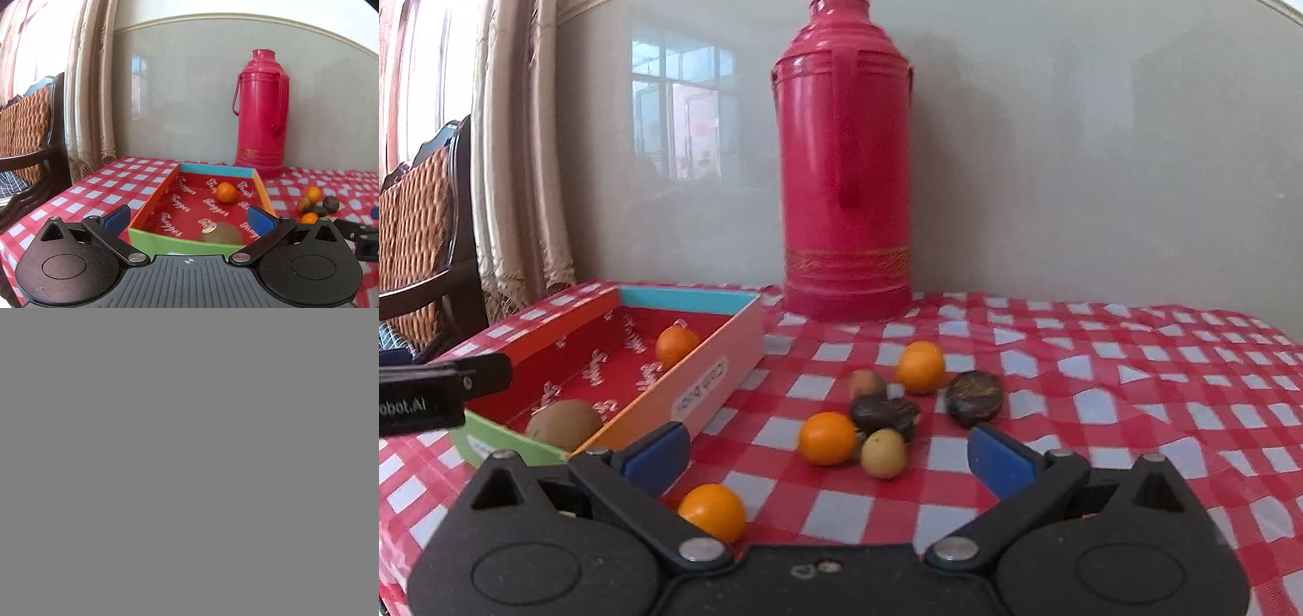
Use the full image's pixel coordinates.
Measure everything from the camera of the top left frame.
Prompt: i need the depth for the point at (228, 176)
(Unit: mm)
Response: I'd estimate 376 mm.

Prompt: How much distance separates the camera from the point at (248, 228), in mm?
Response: About 261 mm.

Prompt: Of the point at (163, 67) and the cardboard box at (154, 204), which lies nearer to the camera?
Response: The cardboard box at (154, 204), I think.

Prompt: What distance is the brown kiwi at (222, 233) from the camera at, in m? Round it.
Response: About 0.19 m from the camera.

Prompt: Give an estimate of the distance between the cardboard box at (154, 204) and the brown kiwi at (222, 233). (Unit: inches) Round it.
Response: The distance is about 4 in.

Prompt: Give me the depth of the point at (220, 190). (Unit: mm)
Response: Around 324 mm.

